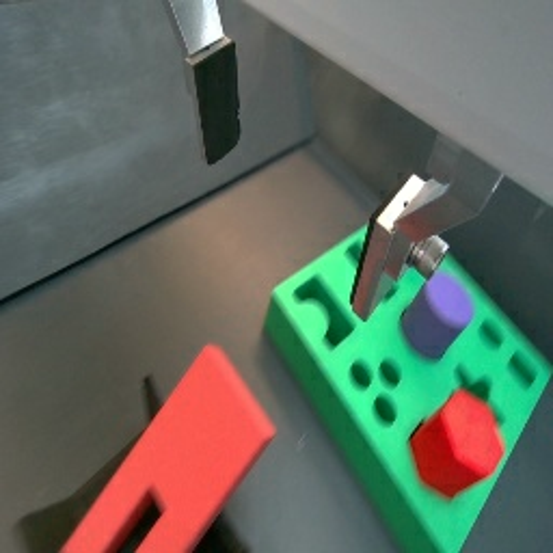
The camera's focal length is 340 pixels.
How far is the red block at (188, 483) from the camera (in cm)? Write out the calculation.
Actual span ~ 6.7 cm
Edges: (136, 447), (221, 507)
Span in pixels = sqrt((221 - 136)**2 + (507 - 447)**2) = 104 px
Depth = focal length * actual span / span in pixels = 340 * 6.7 / 104 = 21.9 cm
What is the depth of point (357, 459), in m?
0.32
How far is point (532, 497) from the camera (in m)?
0.35
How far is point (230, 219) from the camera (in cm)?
45.9
